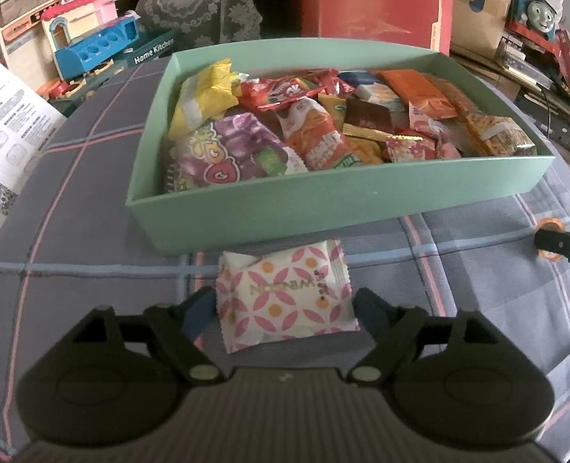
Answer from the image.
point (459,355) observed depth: 6 centimeters
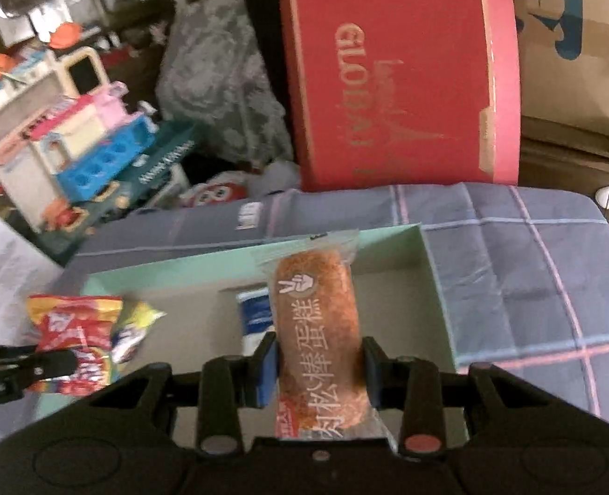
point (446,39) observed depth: 40 centimeters
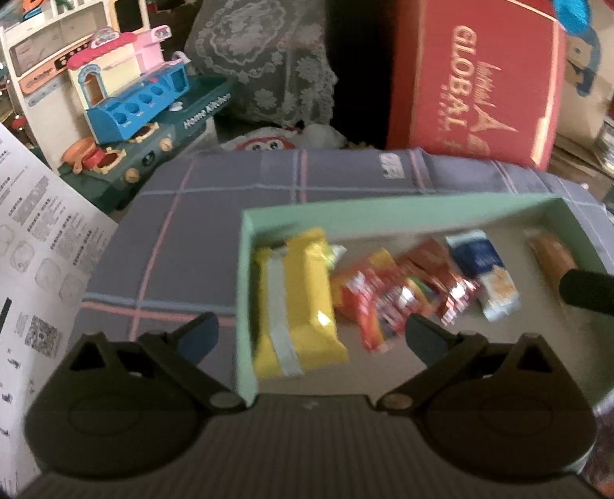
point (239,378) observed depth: 17 centimeters
